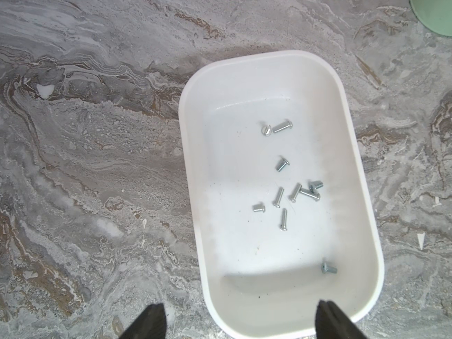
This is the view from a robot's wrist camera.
(1) Tell me the gap between the fingertips and the white storage box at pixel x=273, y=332. Tell me briefly.
Solution: Close to 13.1 cm.
